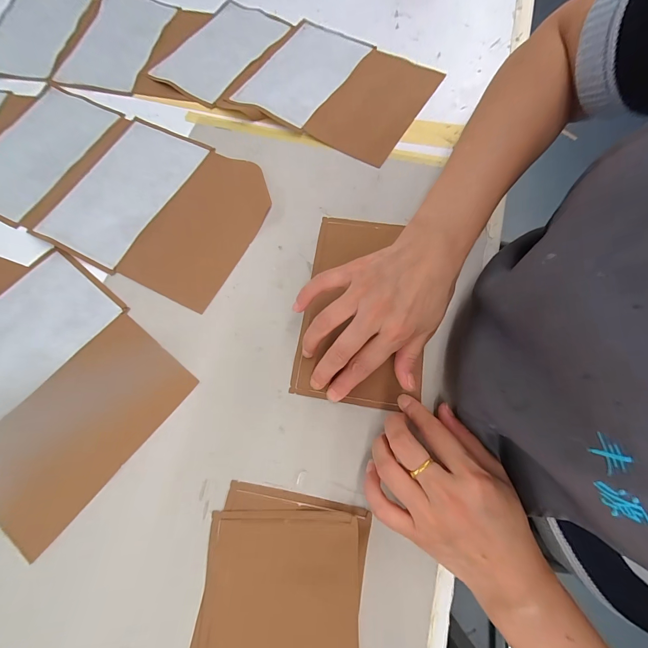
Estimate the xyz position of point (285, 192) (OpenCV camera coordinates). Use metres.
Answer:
(-0.042, -0.146, 0.353)

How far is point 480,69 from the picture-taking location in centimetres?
40.6

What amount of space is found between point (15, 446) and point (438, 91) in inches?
23.01

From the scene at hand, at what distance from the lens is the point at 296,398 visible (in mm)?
282

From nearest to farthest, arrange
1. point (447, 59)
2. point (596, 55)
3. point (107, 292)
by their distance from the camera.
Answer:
point (596, 55) → point (107, 292) → point (447, 59)

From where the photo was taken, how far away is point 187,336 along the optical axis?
0.302 m

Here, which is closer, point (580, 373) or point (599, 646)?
point (580, 373)

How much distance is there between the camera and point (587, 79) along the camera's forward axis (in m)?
0.238

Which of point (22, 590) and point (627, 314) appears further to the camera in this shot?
point (22, 590)

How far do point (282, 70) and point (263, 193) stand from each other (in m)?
0.203

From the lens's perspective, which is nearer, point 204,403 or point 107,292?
point 204,403

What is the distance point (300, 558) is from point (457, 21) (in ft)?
2.192

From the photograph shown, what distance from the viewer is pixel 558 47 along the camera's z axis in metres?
0.239

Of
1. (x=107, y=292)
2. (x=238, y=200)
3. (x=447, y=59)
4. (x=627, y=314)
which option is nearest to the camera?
(x=627, y=314)

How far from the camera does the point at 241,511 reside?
25.3cm

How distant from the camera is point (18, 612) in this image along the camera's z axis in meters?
0.232

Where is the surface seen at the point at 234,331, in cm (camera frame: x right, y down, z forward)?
(-8.5, 0.7, 30.1)

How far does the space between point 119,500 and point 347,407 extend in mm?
202

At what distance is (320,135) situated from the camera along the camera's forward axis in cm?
38.3

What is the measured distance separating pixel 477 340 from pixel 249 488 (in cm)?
22.0

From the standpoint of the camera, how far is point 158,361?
1.038 feet

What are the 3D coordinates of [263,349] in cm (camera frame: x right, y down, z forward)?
(-5.6, 2.4, 29.6)

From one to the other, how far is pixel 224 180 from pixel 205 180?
21 mm
